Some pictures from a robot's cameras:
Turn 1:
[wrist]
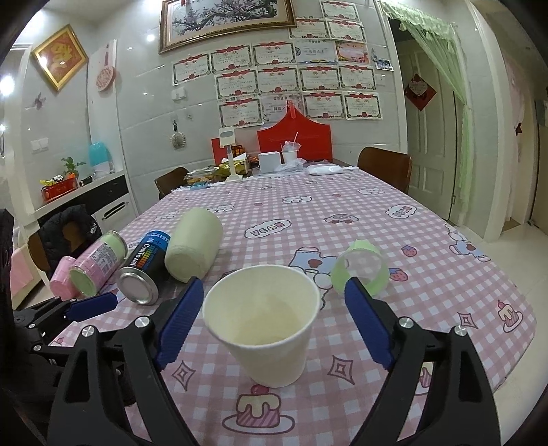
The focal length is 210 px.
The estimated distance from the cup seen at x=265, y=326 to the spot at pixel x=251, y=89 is 1358 millimeters.
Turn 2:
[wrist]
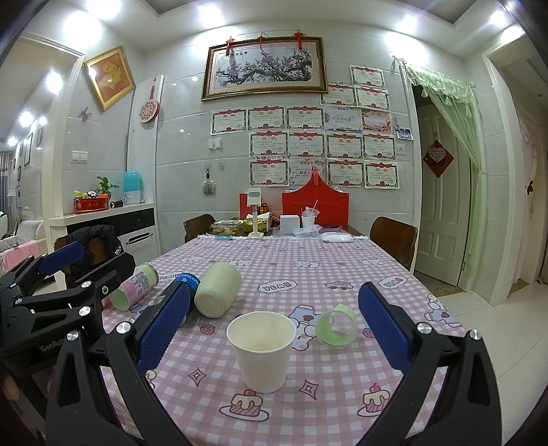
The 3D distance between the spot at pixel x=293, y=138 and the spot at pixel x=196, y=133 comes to 739 millimeters.
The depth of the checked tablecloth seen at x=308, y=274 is 557 millimeters.
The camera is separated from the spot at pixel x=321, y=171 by 1402 millimeters.
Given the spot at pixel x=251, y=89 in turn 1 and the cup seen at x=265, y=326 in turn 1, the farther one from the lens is the spot at pixel x=251, y=89 in turn 1.
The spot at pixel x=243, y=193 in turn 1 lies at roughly 672 millimeters from the camera.
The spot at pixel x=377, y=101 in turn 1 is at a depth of 1145 millimeters.
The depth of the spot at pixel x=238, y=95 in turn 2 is 1372 millimeters.
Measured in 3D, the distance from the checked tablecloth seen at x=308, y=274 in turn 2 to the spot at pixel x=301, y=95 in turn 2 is 1320 millimeters.
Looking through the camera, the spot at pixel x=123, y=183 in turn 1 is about 1295 millimeters away.
